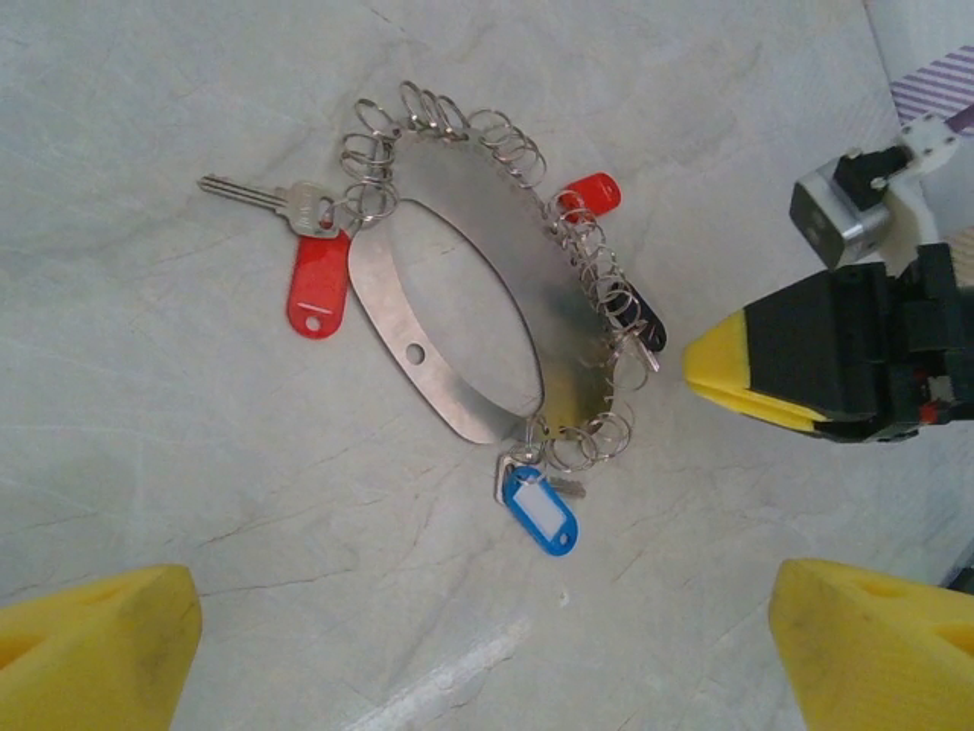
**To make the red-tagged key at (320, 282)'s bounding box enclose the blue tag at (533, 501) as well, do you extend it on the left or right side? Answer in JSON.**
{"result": "right"}

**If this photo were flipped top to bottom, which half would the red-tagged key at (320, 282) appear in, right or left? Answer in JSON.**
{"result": "left"}

